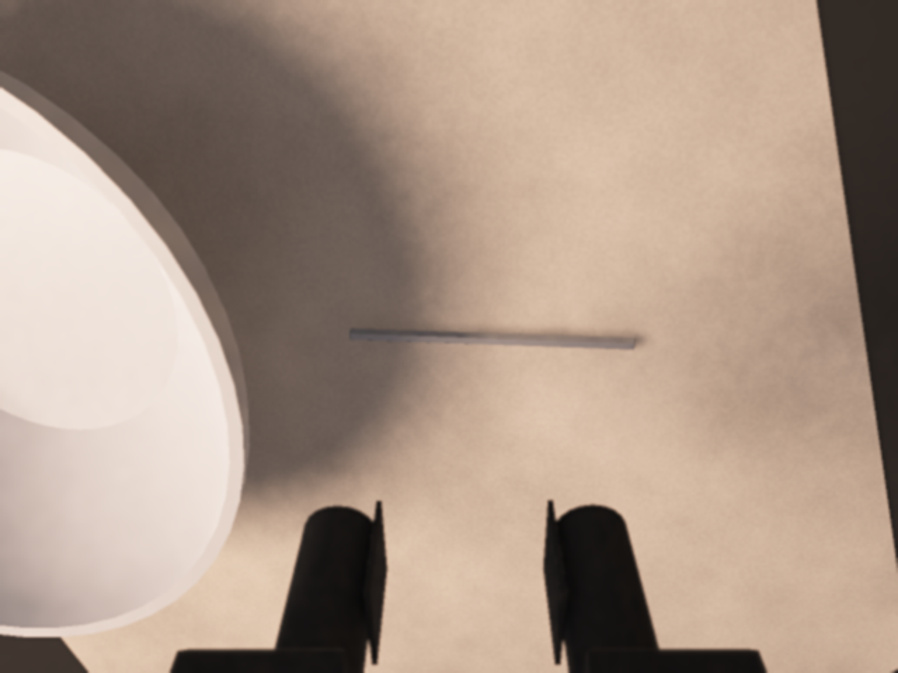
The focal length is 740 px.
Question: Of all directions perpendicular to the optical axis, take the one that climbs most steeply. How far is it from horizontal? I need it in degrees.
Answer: 29

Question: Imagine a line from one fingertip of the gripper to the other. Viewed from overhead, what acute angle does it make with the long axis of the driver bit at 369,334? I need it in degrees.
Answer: 1

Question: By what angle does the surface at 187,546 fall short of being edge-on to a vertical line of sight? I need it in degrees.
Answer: 23

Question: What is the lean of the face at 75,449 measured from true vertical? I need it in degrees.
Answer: 50

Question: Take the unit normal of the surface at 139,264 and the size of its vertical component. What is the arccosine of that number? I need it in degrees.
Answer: 0

